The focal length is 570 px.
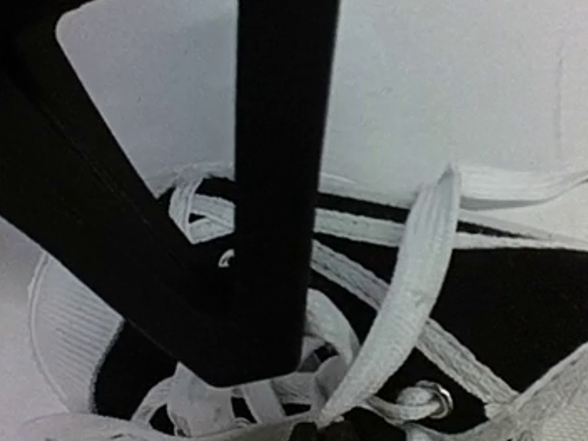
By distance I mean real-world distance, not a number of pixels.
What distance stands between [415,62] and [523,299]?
100mm

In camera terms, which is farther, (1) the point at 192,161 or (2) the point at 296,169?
(1) the point at 192,161

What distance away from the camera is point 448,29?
16.8cm

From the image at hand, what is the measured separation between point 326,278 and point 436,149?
0.213 feet

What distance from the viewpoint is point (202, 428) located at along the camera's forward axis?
123 mm

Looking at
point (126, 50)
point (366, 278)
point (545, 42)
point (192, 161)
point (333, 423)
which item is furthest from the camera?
point (126, 50)

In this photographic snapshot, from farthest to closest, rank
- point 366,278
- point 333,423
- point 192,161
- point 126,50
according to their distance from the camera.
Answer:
point 126,50, point 192,161, point 366,278, point 333,423

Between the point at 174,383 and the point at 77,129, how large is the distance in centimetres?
7.8

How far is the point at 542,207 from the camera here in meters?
0.149

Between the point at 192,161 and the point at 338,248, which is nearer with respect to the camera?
the point at 338,248

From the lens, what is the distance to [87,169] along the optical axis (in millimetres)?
70

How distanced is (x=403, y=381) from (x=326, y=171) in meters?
0.091

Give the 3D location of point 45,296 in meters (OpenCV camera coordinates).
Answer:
(-0.078, 0.025, 0.168)

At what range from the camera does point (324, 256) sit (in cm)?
12.4

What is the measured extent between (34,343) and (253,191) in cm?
13.7

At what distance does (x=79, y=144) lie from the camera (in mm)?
74

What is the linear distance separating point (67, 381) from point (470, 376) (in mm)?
120

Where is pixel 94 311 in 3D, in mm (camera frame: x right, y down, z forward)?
(-58, 27, 159)

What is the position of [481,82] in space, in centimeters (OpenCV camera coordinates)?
(5.7, -4.1, 16.2)

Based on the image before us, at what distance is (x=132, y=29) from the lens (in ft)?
0.737

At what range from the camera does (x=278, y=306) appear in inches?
2.98

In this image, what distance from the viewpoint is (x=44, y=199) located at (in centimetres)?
6.4

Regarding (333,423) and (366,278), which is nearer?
(333,423)
